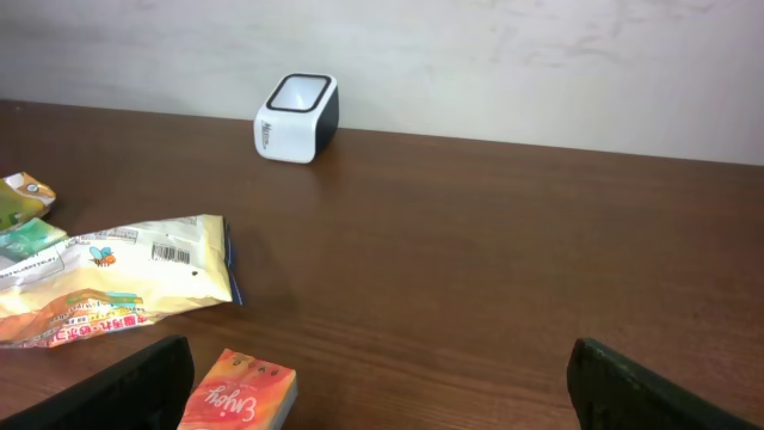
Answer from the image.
Measured across, the scanner comes to 12 centimetres.
Of the orange box and the snack bag, the lower depth value goes to the orange box.
The actual distance between the scanner at (296, 118) and the orange box at (240, 392) is close to 37 centimetres.
